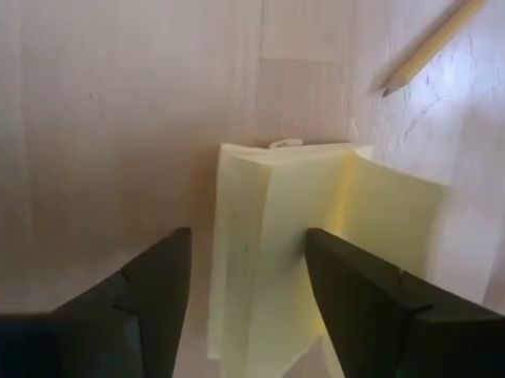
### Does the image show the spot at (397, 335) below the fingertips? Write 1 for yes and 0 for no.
1

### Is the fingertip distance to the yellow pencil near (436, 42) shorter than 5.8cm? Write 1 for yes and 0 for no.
0

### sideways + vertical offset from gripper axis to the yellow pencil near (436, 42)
8.2cm to the right and 6.3cm up

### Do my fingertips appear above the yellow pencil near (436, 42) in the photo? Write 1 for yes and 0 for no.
0

